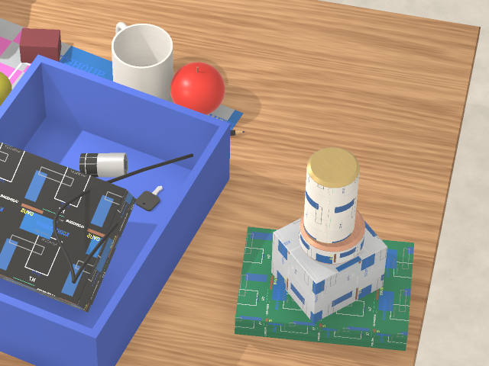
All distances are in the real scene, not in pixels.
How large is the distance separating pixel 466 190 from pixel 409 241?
0.920 metres

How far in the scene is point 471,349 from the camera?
3503mm

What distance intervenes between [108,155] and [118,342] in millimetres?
264

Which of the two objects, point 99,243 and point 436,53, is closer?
point 99,243

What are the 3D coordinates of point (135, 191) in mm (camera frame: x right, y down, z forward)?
(-154, 12, 2872)

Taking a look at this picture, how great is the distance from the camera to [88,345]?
2588 millimetres

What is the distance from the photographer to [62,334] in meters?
2.597

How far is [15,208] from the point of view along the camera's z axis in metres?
2.726

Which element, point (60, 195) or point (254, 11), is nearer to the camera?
point (60, 195)

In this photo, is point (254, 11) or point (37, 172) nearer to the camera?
point (37, 172)

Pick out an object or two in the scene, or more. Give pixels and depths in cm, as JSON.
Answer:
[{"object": "box", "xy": [323, 279], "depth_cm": 262.9}]

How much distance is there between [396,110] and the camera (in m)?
2.983

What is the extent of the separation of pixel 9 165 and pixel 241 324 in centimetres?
37.8

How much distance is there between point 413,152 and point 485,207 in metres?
0.801

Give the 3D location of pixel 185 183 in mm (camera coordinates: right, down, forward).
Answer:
(-79, 1, 2732)

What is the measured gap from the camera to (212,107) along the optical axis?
293.3 cm

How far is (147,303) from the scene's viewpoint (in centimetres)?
272.8

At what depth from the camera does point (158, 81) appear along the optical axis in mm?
2940
